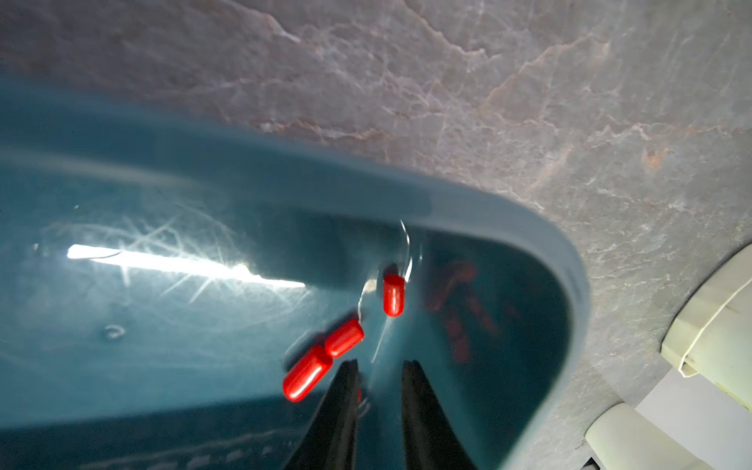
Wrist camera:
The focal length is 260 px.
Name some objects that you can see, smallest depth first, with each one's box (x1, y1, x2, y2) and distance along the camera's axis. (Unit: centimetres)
- red capsule: [383, 274, 405, 317], 11.5 cm
- red capsule: [282, 345, 333, 402], 12.1 cm
- red capsule: [324, 318, 365, 358], 12.2 cm

